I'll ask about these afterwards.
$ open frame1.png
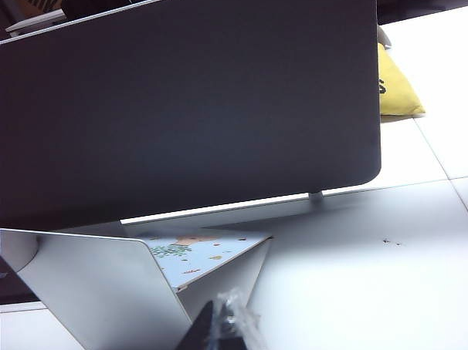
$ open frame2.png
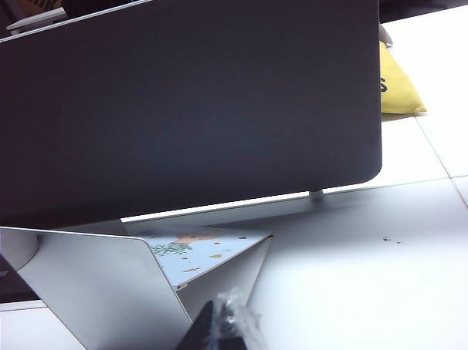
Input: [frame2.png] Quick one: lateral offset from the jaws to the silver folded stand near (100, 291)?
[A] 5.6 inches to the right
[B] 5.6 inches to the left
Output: B
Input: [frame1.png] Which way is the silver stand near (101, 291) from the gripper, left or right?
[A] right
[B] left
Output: B
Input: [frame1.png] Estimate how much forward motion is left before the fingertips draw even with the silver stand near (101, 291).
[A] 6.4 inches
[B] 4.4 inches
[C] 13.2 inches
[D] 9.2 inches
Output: A
